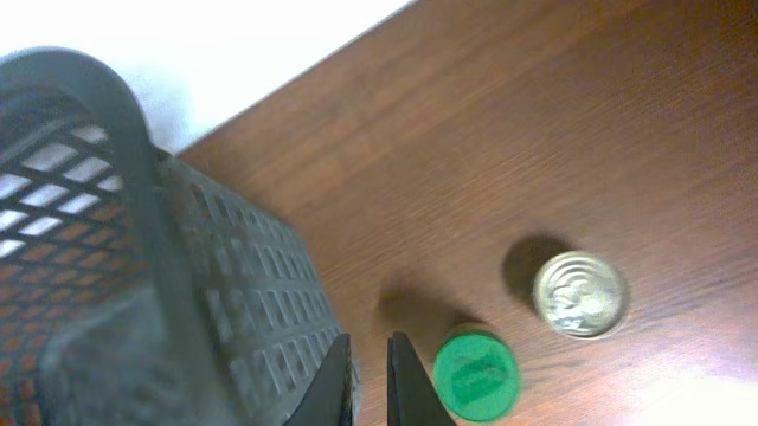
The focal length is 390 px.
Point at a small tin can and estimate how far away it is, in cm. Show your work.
Pixel: (580, 284)
Endpoints: (553, 327), (609, 265)
Size in pixels = √((609 - 553)² + (327 - 265)²) = 84 px
Physical size ≈ 7.1 cm
Depth = focal length × physical size / size in pixels = 390 × 7.1 / 84 = 33.0 cm
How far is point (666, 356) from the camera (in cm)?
33.6
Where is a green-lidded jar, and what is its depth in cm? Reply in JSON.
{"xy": [477, 376], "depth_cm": 29.2}
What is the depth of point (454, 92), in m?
0.42
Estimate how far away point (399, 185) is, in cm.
41.5
